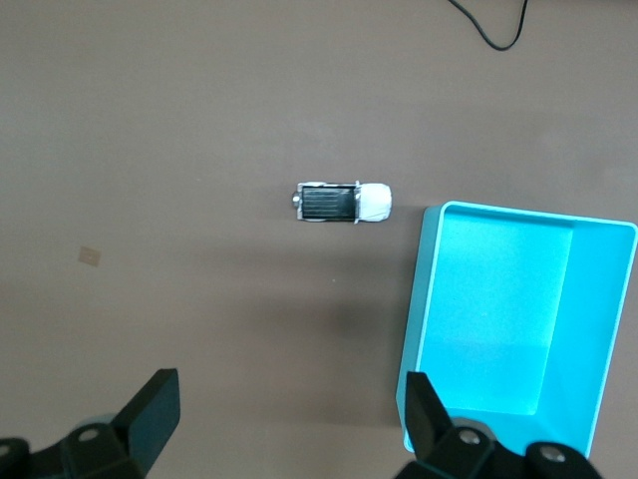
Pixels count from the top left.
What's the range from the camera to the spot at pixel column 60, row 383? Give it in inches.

22.5 inches

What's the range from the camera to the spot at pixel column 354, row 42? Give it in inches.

20.5 inches

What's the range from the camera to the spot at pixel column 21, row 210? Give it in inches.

21.2 inches

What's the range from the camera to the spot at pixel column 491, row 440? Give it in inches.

4.2 inches

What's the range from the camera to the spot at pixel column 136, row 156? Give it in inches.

21.0 inches

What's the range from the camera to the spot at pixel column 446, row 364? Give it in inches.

22.7 inches

